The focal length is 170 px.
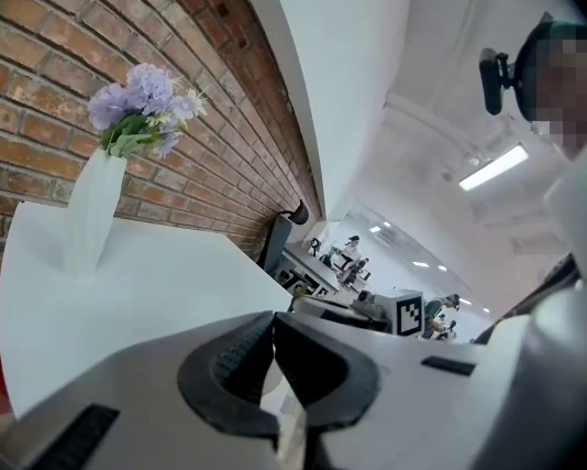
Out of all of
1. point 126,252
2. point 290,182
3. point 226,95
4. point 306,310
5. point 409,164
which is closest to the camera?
point 306,310

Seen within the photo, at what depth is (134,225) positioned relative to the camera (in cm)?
37.0

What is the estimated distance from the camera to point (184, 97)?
4.45 inches

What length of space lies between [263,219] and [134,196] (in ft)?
2.847

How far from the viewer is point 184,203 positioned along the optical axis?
0.522 m

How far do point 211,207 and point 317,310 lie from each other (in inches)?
25.04

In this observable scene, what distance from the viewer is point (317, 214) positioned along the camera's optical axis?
2771 millimetres

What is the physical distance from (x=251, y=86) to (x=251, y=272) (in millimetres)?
724

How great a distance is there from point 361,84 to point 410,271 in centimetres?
478.1

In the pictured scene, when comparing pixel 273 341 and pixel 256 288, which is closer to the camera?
pixel 273 341

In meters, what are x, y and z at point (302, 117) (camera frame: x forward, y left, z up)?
(0.656, -0.053, 0.530)

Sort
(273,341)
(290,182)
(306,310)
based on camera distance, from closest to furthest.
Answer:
(273,341) → (306,310) → (290,182)

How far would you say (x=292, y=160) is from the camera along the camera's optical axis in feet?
3.298

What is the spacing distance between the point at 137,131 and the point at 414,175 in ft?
12.803

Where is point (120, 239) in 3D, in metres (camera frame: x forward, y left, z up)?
(0.288, 0.429, -0.014)

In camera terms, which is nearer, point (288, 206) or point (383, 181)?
point (288, 206)

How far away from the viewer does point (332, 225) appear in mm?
3441

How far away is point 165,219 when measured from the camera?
1.605 feet

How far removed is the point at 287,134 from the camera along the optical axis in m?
0.792

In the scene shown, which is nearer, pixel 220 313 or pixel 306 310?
pixel 306 310

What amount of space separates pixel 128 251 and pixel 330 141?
3.637ft

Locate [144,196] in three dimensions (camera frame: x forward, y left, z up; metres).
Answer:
(0.375, 0.440, 0.114)

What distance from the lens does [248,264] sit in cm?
74.7
